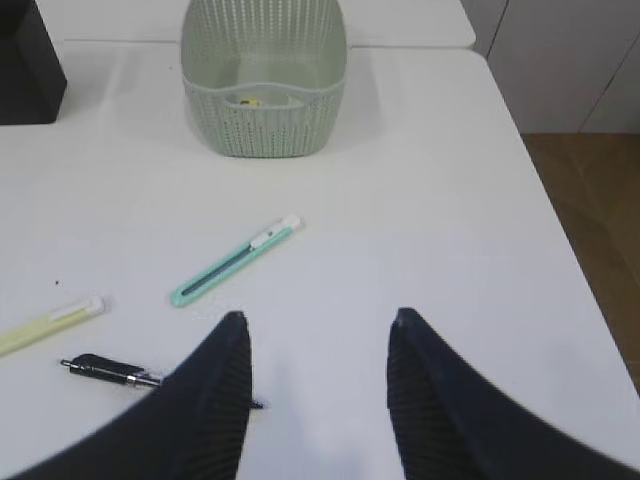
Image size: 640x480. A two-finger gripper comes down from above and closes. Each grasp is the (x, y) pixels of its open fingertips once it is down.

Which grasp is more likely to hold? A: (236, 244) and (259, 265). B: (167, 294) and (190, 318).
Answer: A

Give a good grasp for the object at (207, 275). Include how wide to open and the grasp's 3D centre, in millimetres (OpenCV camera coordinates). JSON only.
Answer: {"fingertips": [[225, 246], [253, 275]], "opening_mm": 38, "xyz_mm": [-69, 33, 412]}

